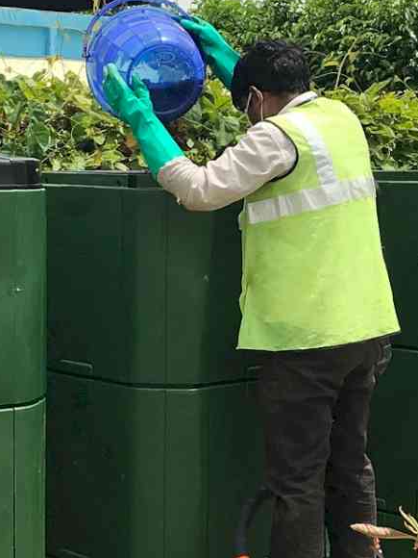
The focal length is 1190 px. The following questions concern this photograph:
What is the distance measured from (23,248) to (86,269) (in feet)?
1.91

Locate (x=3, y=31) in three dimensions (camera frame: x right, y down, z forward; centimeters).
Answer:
(-303, -364, 1734)

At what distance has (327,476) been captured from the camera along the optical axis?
10.2ft

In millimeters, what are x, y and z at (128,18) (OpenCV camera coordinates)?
(-215, -692, 3138)

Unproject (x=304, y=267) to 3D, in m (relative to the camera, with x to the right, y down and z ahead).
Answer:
(0.23, -0.03, 2.86)

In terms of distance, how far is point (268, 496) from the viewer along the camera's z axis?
9.76ft

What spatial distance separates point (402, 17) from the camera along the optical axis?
389 inches

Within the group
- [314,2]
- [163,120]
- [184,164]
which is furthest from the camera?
[314,2]

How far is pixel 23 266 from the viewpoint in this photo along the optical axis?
2.47 m

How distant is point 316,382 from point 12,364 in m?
0.80

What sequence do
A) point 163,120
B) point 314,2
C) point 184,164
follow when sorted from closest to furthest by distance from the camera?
point 184,164, point 163,120, point 314,2

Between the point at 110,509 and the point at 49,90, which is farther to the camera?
the point at 49,90

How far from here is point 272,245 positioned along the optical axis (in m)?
2.85

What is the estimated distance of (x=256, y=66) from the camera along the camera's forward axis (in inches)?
120

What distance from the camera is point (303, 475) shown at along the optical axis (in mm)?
2913

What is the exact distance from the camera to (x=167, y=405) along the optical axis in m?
2.95

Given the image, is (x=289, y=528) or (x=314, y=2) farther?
(x=314, y=2)

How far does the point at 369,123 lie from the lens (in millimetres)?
4082

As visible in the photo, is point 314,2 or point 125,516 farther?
point 314,2

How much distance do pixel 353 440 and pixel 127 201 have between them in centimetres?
85

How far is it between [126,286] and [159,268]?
100 millimetres

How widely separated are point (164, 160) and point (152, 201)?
12 centimetres

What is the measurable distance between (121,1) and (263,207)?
84 cm
